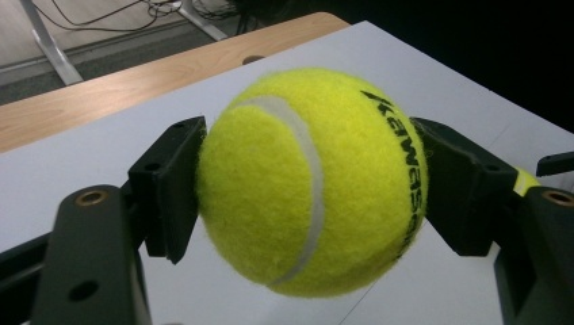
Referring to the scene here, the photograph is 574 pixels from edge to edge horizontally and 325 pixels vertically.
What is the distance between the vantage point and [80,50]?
1513 millimetres

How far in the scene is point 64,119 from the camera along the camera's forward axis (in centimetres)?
33.2

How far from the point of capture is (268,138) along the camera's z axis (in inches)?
2.90

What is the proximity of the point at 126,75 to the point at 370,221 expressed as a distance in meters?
0.42

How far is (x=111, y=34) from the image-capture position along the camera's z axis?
165.3cm

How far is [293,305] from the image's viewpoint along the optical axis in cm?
21.9

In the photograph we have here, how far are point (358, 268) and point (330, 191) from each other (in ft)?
0.08

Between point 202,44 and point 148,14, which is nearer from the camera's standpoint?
point 202,44

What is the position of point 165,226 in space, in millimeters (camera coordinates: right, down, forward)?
(-32, 17, 78)

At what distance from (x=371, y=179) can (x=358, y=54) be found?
0.45 metres

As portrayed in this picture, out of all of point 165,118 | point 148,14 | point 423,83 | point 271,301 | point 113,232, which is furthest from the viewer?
point 148,14

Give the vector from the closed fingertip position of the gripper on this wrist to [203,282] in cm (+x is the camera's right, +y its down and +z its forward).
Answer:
(-6.7, 9.5, 11.3)

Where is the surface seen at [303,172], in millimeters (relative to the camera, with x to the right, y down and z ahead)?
(4, 2, 71)

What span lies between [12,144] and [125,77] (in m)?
0.15

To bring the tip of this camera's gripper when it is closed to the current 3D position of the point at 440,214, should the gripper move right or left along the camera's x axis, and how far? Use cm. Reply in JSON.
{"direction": "right", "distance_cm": 4.3}

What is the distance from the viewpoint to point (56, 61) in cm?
134.5

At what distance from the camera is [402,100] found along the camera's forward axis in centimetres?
40.8

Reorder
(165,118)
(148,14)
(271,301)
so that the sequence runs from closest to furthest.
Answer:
(271,301) < (165,118) < (148,14)

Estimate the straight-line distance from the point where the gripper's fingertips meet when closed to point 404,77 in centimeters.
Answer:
40.2

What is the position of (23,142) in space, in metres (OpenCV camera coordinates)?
(-0.274, -0.021, 0.304)

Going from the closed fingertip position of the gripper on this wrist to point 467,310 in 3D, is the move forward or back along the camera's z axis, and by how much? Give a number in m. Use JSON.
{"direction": "forward", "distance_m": 0.126}

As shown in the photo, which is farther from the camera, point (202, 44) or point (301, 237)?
point (202, 44)

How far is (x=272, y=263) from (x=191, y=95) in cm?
31.7

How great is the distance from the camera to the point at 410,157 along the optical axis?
0.255 feet

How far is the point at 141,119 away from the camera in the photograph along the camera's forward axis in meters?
0.32

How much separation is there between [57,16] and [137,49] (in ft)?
1.85

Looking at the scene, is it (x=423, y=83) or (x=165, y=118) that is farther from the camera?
(x=423, y=83)
